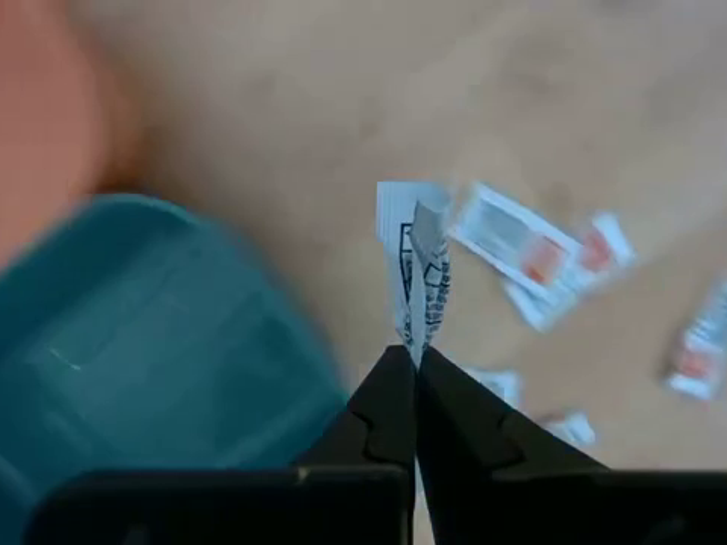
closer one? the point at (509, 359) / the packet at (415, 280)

the packet at (415, 280)

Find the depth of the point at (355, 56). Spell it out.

twenty-one centimetres

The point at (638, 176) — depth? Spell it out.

twenty-three centimetres

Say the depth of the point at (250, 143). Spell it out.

twenty-two centimetres

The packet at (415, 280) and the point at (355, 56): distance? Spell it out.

fifteen centimetres

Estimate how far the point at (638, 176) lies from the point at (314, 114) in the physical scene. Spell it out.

fifteen centimetres

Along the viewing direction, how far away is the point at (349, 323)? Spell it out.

twenty-four centimetres

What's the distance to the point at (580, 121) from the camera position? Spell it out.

twenty-two centimetres

